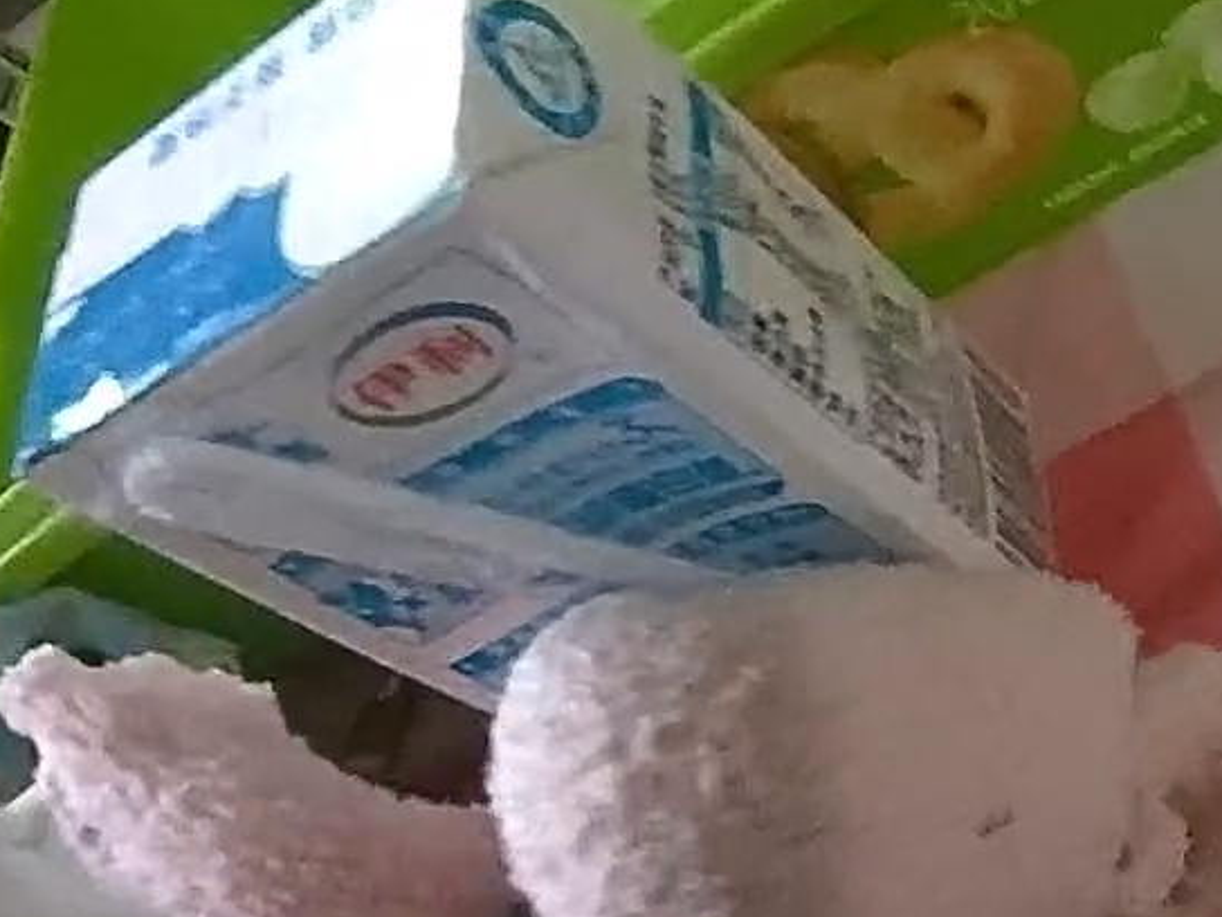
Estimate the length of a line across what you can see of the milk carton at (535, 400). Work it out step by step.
True span ~ 7.2 cm
Edges: (304, 628), (780, 161)
Span in pixels = sqrt((780 - 304)**2 + (628 - 161)**2) = 667 px
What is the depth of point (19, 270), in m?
0.281
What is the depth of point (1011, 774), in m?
0.122
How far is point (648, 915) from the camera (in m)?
0.119
